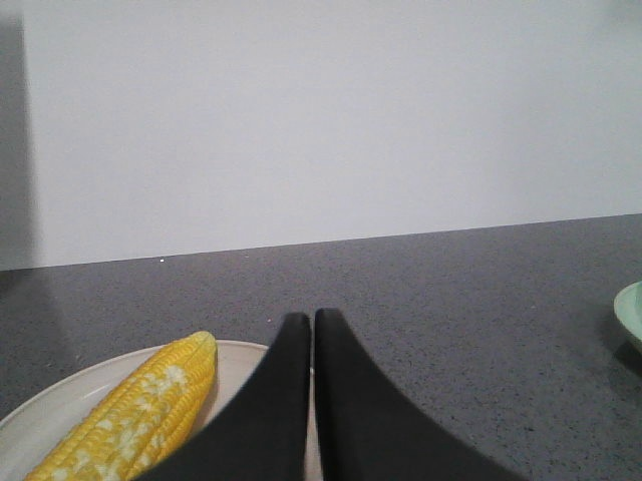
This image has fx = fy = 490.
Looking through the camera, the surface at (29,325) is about 44.5 cm away.
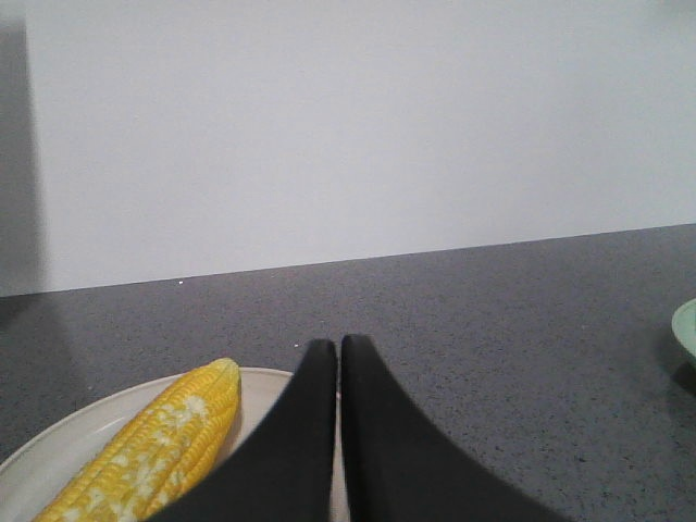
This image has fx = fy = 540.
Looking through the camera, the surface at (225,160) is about 61.8 cm away.
